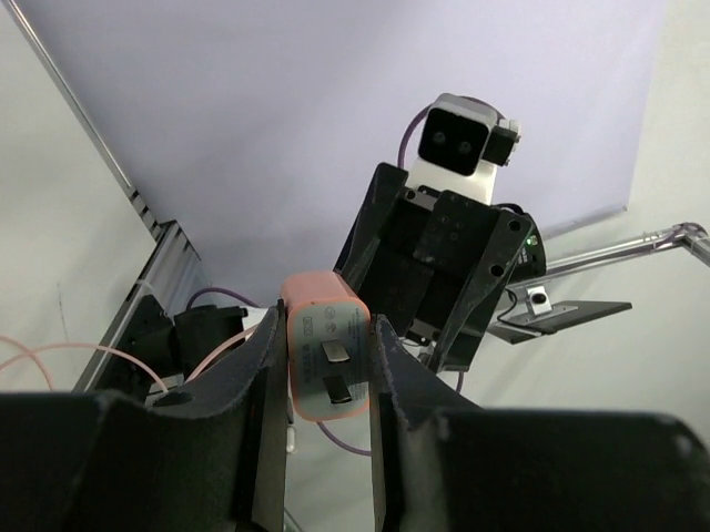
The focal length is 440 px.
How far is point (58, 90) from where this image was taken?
55.8 centimetres

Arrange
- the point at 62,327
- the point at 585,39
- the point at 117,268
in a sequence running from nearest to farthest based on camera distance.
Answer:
the point at 62,327
the point at 117,268
the point at 585,39

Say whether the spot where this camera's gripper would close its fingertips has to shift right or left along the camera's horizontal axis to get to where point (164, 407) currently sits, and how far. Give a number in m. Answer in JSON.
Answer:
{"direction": "left", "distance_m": 0.024}

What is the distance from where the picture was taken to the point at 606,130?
2.554 feet

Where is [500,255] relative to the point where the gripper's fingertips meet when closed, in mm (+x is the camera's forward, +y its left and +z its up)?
(107, -93, 26)

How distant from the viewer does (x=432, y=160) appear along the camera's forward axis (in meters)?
0.296

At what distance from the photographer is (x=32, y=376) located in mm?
412

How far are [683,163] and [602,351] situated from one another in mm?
523

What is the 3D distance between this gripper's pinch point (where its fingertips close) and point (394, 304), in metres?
0.137

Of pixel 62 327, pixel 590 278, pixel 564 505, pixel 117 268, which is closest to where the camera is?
pixel 564 505

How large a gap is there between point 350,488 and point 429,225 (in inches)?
51.28

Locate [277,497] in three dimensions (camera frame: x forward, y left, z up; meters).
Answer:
(0.099, 0.017, -0.053)

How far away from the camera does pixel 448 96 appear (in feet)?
0.925

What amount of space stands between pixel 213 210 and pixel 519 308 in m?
0.617

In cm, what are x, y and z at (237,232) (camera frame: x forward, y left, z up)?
(79.5, 21.1, 6.7)

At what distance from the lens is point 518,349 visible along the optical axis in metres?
1.135

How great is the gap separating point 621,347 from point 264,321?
1.275 meters

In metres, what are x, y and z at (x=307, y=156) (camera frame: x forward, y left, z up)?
(0.723, 0.076, 0.186)

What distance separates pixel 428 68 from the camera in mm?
667

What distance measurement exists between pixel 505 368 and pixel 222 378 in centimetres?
119.2

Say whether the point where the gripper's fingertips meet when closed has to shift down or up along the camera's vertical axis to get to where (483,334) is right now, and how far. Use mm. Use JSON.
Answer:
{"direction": "down", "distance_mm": 23}

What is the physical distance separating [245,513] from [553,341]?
1190 mm

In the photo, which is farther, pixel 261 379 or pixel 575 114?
pixel 575 114

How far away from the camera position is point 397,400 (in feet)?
0.243

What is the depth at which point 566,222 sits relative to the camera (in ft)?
2.931

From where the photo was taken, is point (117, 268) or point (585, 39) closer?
point (117, 268)

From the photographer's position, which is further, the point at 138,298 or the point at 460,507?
the point at 138,298
